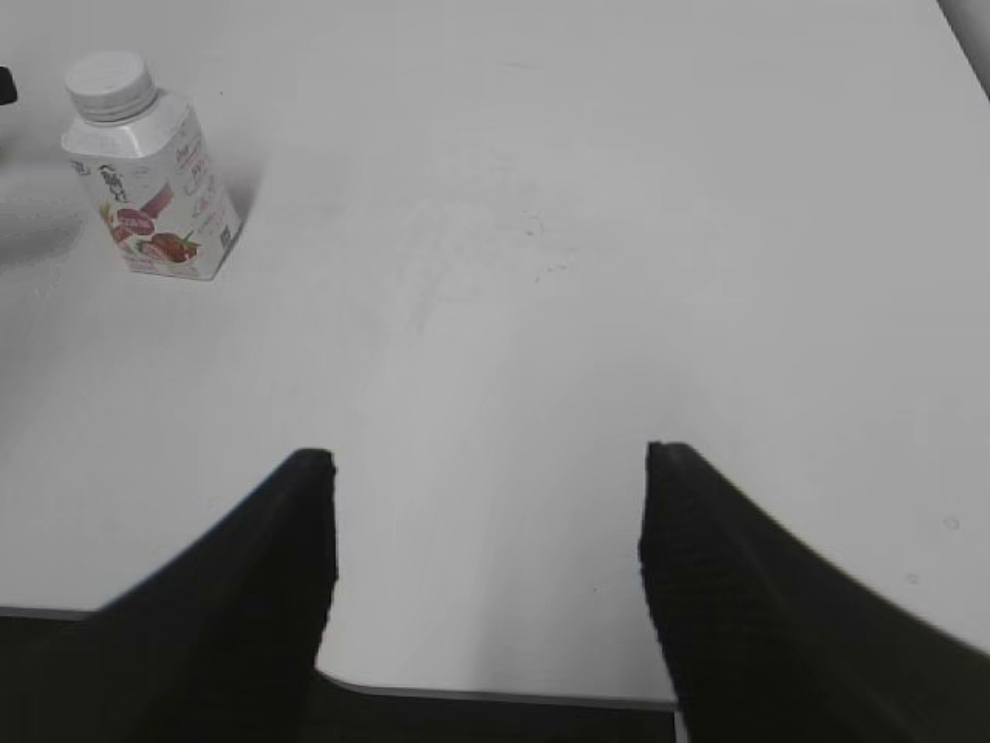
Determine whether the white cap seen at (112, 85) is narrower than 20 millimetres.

no

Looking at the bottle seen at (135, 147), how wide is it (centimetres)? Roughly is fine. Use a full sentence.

The real-world width of the bottle seen at (135, 147) is close to 7 centimetres.

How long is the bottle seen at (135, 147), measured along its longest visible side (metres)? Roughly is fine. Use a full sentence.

The longest visible dimension of the bottle seen at (135, 147) is 0.13 metres.

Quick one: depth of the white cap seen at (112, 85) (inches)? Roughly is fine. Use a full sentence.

Measured from the camera, the white cap seen at (112, 85) is 15 inches away.

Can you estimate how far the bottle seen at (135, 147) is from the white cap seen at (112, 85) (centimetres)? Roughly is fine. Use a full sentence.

A straight line from the white cap seen at (112, 85) to the bottle seen at (135, 147) would be 3 centimetres long.

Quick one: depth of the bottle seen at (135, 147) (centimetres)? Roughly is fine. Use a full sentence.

The range from the camera to the bottle seen at (135, 147) is 39 centimetres.

